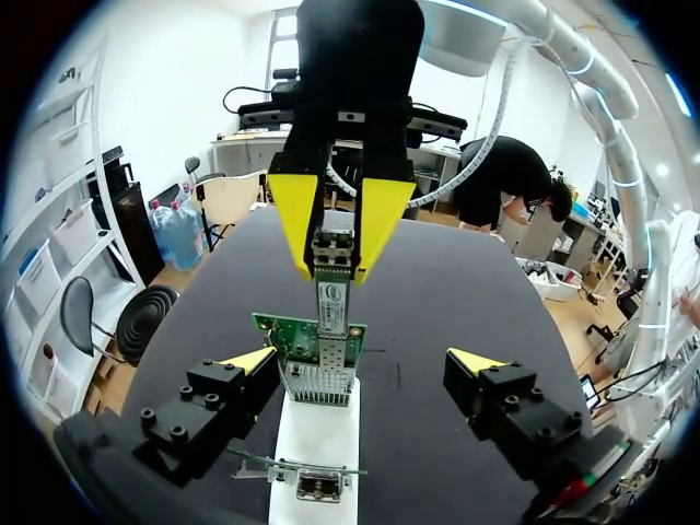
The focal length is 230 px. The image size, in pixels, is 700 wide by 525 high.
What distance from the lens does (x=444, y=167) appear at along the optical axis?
2.27 meters

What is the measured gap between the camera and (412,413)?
0.21 meters

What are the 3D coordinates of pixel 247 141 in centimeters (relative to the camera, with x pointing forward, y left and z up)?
(192.3, 117.5, 130.8)

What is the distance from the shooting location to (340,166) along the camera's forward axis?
219.8 centimetres

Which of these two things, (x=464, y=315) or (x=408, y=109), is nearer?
(x=408, y=109)

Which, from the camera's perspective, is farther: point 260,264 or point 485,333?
point 260,264

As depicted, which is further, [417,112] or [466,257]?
[466,257]

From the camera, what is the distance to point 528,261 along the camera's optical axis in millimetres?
1579

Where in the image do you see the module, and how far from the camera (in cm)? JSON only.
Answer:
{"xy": [334, 301], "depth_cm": 9.6}

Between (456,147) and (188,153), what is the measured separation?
119.43 inches

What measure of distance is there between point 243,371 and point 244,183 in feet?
4.19

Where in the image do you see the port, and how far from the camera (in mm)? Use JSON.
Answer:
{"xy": [325, 354], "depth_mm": 127}

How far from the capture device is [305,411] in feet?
0.62

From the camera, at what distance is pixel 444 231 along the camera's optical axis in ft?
1.83

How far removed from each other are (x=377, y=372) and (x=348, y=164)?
7.411 feet

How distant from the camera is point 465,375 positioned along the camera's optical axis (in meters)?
0.09

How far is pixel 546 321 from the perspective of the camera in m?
0.34

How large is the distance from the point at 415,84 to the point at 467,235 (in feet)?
8.50

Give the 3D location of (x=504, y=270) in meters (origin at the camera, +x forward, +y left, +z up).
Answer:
(0.451, -0.328, -0.007)
